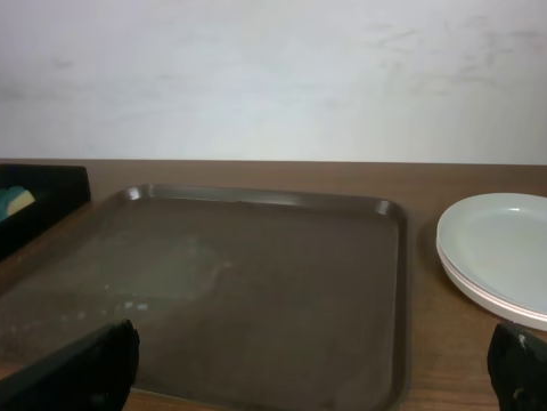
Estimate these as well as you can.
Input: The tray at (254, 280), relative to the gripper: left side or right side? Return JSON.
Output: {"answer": "left"}
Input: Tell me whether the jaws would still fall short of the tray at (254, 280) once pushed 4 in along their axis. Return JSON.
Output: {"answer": true}
